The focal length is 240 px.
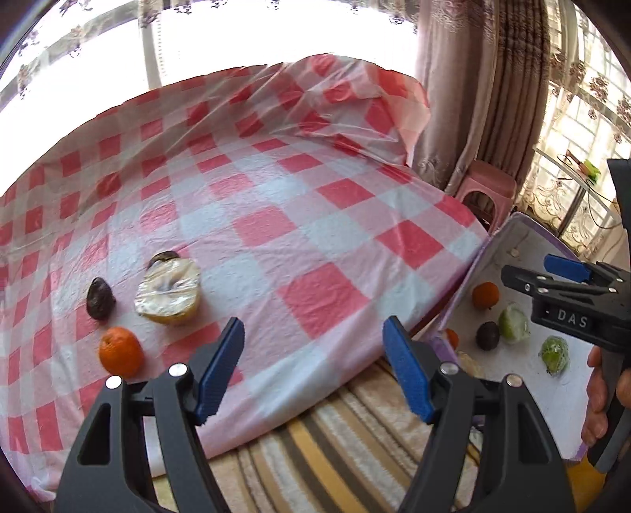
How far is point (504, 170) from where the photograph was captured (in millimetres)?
1060

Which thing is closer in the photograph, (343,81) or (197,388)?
(197,388)

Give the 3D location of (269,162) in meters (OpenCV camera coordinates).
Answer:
(-0.072, -0.155, 0.362)

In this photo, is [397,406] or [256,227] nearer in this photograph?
[397,406]

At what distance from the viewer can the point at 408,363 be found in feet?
0.27

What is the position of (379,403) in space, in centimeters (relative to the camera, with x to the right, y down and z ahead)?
(4.5, 9.8, 14.1)

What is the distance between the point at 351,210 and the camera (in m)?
0.27

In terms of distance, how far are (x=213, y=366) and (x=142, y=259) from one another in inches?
8.55

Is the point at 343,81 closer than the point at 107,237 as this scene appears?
No

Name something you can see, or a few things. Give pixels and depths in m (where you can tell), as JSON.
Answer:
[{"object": "wrapped half fruit", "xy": [168, 294], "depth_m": 0.161}, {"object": "dark fruit", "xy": [99, 298]}, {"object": "orange", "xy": [120, 351], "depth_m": 0.126}]

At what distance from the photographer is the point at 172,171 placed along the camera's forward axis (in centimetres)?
37.4

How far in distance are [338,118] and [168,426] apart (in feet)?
1.50

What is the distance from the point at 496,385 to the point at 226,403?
154 millimetres

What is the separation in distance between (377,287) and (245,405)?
0.14m

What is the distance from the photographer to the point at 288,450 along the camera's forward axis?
115 mm

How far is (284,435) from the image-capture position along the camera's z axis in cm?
12.5

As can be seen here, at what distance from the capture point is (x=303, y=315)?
18.3 cm

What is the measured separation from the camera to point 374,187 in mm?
307
